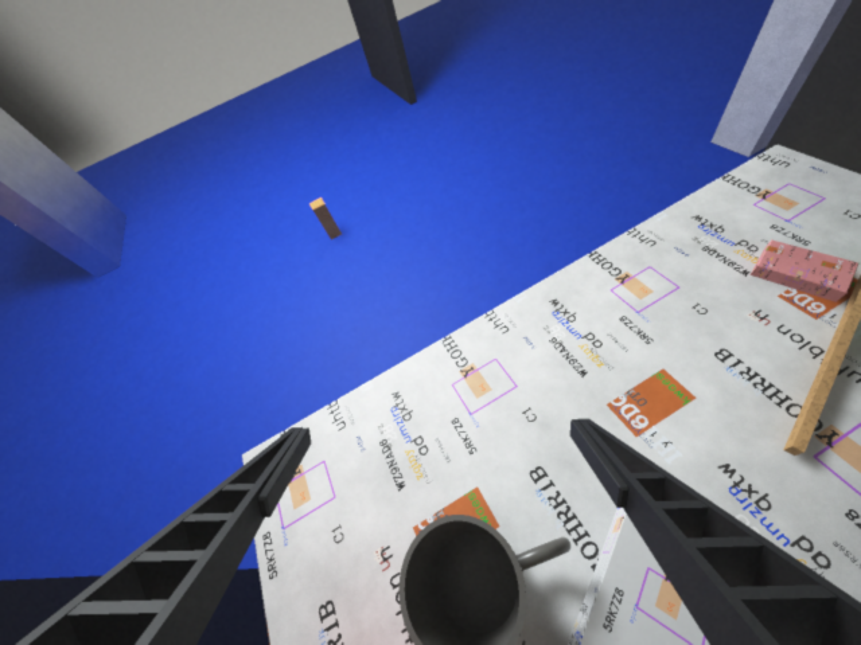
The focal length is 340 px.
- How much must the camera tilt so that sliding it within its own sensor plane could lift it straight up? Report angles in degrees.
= 54
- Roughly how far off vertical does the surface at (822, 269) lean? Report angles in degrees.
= 90
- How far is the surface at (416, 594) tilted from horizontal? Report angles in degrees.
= 89
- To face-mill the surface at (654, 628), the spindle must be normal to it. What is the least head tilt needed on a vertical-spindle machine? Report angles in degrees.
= 0
